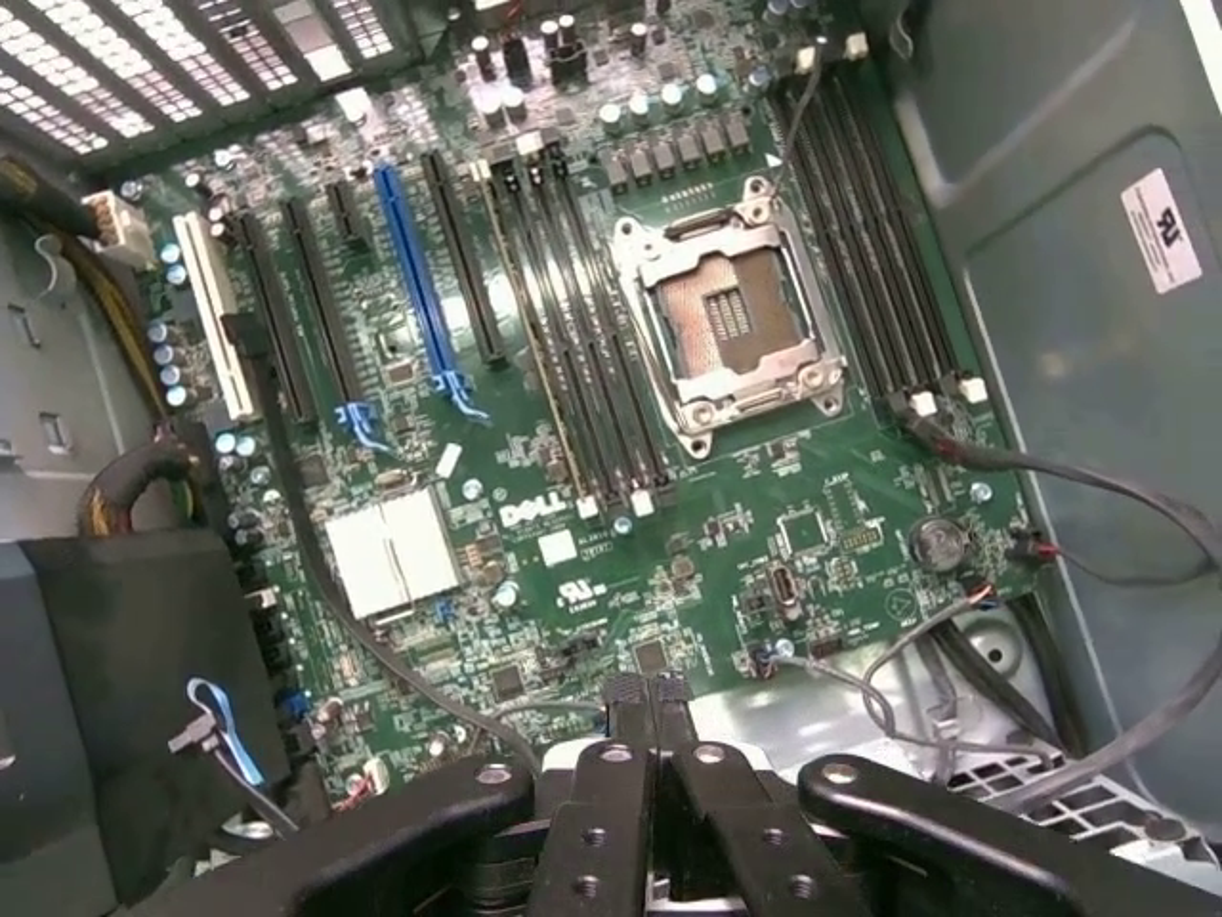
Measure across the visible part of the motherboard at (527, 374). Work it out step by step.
True size ≈ 30.8 cm
Endpoints: (222, 476), (934, 239)
Size in pixels = √((934 - 222)² + (476 - 239)²) = 750 px
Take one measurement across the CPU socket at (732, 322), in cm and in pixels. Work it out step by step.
True size ≈ 8.4 cm
Endpoints: (697, 214), (761, 412)
Size in pixels = √((761 - 697)² + (412 - 214)²) = 208 px
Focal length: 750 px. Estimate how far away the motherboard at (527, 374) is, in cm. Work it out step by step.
Depth = focal length · true size / size in pixels = 750 · 30.8 / 750 = 30.8 cm
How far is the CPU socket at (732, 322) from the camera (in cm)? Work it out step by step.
Depth = focal length · true size / size in pixels = 750 · 8.4 / 208 = 30.3 cm
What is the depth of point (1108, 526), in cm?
25.9
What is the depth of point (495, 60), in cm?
31.3
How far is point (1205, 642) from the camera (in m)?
0.23
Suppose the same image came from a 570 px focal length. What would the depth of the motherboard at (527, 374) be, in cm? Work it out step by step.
Depth = focal length · true size / size in pixels = 570 · 30.8 / 750 = 23.4 cm
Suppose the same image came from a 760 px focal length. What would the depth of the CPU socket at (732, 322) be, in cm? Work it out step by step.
Depth = focal length · true size / size in pixels = 760 · 8.4 / 208 = 30.7 cm
